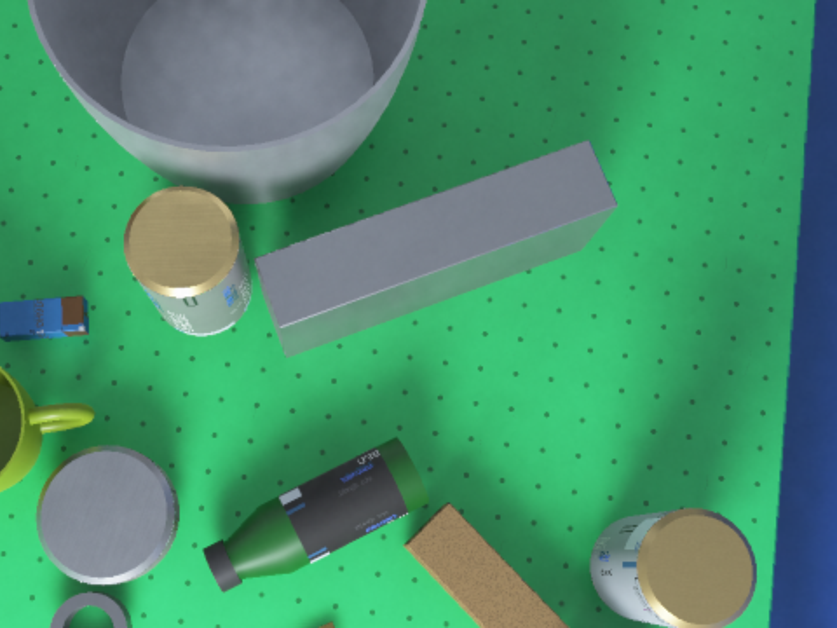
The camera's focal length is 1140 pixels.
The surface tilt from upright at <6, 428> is 90°.
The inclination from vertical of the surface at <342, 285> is 90°.
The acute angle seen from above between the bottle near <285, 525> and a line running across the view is 27°.
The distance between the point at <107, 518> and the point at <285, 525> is 11.0cm.
